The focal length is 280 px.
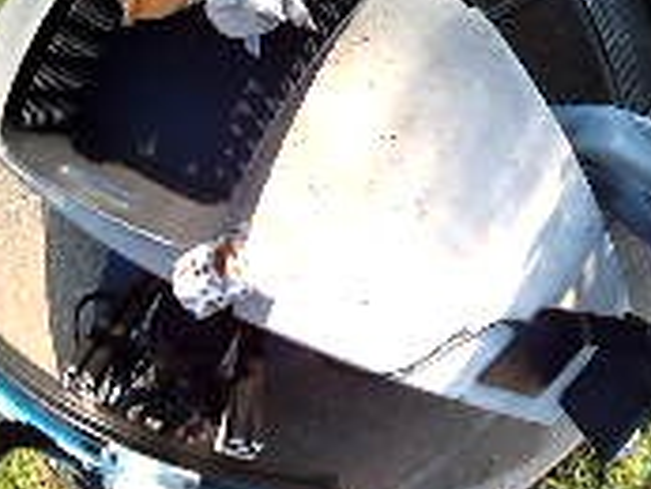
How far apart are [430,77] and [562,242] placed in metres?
0.45

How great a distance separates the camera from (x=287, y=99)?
0.21 m

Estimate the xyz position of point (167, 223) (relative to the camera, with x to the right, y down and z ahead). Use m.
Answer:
(-0.156, -0.022, 0.270)

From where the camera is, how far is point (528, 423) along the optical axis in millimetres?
1618

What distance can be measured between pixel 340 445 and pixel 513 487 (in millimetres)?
2977

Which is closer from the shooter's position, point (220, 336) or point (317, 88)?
point (317, 88)

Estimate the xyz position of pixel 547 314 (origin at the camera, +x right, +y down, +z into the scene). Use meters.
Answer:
(0.504, 0.157, 0.511)

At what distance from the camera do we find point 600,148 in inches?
16.57

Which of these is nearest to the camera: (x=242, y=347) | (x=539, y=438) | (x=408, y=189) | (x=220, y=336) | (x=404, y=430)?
(x=408, y=189)

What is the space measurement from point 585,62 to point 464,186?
3.831ft

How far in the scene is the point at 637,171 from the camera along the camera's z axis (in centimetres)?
34.2

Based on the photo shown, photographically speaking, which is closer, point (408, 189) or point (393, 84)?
point (393, 84)

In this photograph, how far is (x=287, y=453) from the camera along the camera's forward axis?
52.05 inches

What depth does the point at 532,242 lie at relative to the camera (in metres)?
0.46

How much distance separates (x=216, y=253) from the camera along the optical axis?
0.34m

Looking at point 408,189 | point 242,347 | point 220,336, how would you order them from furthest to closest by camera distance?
1. point 220,336
2. point 242,347
3. point 408,189

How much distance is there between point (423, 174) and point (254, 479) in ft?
1.66

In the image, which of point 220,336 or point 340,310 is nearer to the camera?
point 340,310

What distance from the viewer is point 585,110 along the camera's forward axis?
47.4cm

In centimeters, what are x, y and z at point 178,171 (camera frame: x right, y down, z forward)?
(-18.9, -9.3, 34.9)

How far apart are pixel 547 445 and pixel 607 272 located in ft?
9.37

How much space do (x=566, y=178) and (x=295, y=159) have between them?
0.50 m

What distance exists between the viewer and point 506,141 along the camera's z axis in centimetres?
38.6
